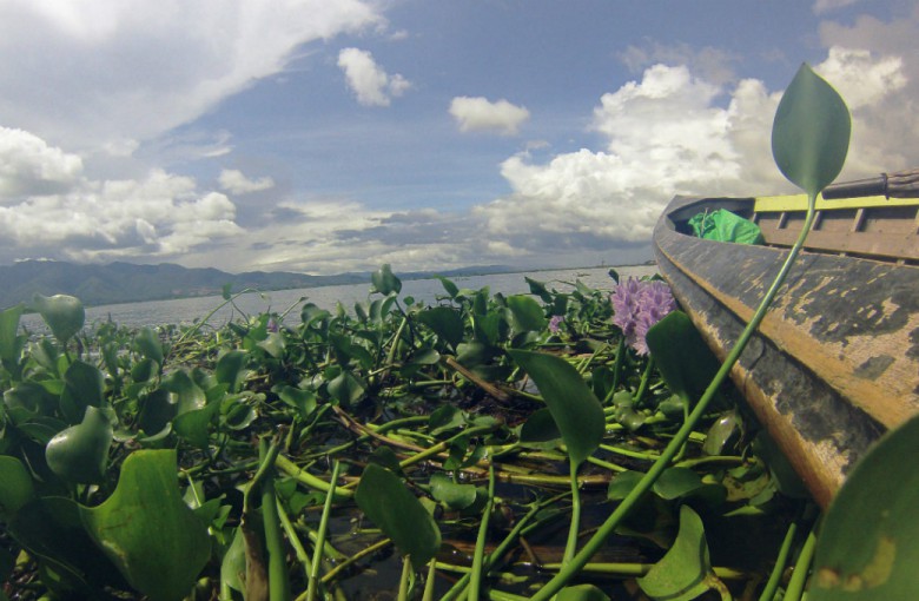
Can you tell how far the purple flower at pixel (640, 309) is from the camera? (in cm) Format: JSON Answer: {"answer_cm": 102.5}
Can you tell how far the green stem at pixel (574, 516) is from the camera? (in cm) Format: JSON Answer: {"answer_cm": 60.0}
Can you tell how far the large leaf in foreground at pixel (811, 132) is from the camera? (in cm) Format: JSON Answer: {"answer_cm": 63.3}
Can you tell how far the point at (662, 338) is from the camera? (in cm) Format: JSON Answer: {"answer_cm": 78.7}
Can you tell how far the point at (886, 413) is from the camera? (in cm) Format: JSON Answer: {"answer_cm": 44.6}
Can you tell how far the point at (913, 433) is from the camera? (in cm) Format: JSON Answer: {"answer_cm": 29.8}
